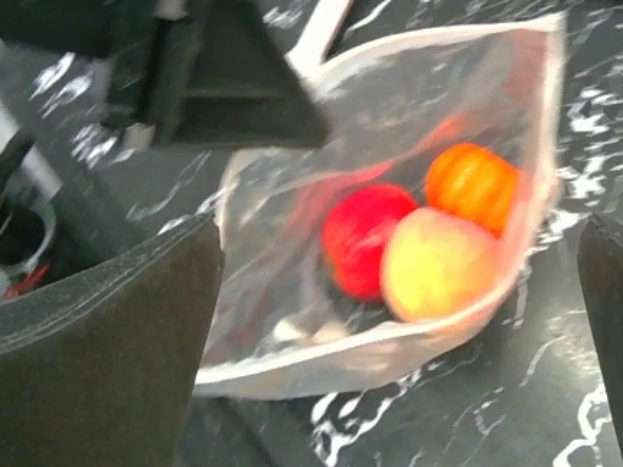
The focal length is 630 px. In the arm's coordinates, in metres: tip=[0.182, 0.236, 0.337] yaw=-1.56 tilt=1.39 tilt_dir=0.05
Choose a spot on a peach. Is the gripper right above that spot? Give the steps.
Peach: at (439, 264)
Spot straight below the gripper: (489, 396)
Error right in the picture ≈ -0.014 m
Error up in the picture ≈ 0.056 m
Picture right, in the arm's axes = (cos(yaw), sin(yaw)) = (cos(-1.56), sin(-1.56)) = (0.011, -1.000)
Picture up, in the arm's axes = (-sin(yaw), cos(yaw)) = (1.000, 0.011)
Move = error right · picture right + error up · picture up = -0.014 · (0.011, -1.000) + 0.056 · (1.000, 0.011) = (0.056, 0.015) m
New position = tip + move = (0.182, 0.236) + (0.056, 0.015) = (0.238, 0.251) m
Length of the move = √(0.056² + 0.015²) = 0.058 m
Lined up (within 0.02 m)? 0.058 ≥ 0.02, so no
